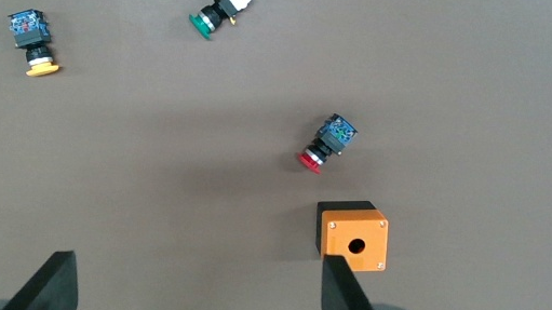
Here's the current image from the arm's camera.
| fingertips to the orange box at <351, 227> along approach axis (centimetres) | 35.3 |
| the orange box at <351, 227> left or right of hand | right |
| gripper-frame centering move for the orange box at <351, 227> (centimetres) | 16.8 right / 13.1 down |
